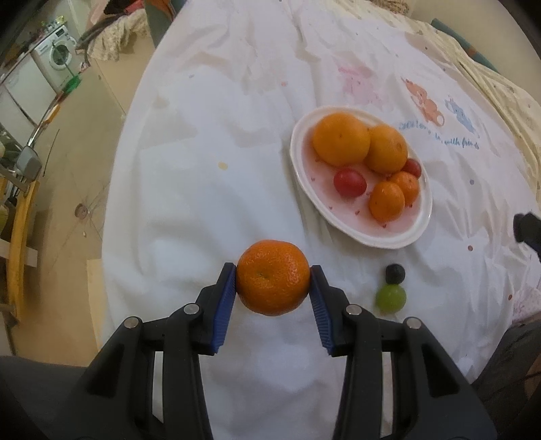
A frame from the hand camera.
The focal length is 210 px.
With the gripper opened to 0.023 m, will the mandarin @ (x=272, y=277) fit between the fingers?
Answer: no
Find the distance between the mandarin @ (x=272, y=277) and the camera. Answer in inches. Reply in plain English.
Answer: The depth of the mandarin @ (x=272, y=277) is 4.2 in.
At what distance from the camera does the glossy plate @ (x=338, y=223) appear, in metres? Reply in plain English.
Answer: The camera sees the glossy plate @ (x=338, y=223) at a depth of 0.183 m.
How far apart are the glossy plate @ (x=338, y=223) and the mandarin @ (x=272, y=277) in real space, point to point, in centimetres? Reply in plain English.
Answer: Between the glossy plate @ (x=338, y=223) and the mandarin @ (x=272, y=277), the distance is 10.1 cm.
